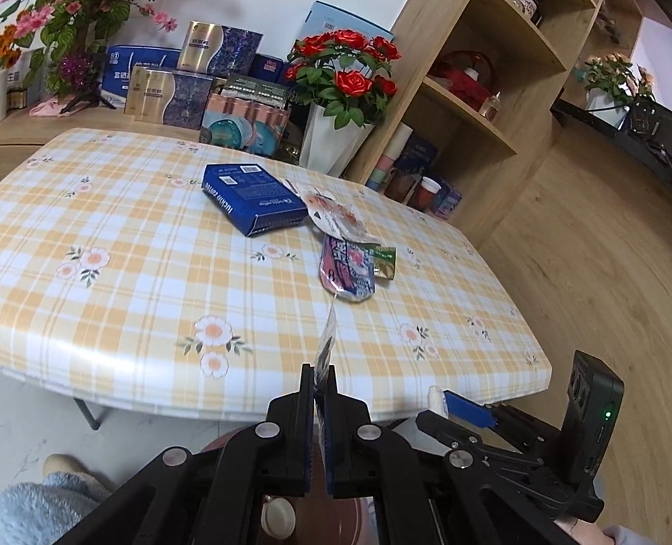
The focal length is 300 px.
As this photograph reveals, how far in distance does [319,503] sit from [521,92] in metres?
1.273

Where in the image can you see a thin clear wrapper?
(327, 334)

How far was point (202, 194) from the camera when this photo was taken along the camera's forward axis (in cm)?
44.6

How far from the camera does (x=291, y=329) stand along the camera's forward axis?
32.5 centimetres

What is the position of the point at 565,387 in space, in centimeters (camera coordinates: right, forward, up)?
(64.7, 60.2, -29.8)

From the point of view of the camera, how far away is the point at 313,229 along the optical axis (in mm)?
507

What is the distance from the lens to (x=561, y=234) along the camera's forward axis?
0.719m

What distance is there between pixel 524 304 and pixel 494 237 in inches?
10.82

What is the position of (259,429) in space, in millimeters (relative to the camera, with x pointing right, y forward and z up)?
(-20, 71, -42)

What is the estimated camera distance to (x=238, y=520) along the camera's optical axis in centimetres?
3.8

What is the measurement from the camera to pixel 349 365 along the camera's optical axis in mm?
322

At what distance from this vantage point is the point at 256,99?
0.694 m

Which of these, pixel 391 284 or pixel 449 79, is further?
pixel 449 79

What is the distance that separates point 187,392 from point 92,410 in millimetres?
556

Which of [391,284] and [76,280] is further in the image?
[391,284]

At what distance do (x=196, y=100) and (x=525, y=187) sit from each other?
3.514ft

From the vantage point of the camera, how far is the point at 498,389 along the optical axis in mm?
434

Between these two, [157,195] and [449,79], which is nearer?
[157,195]
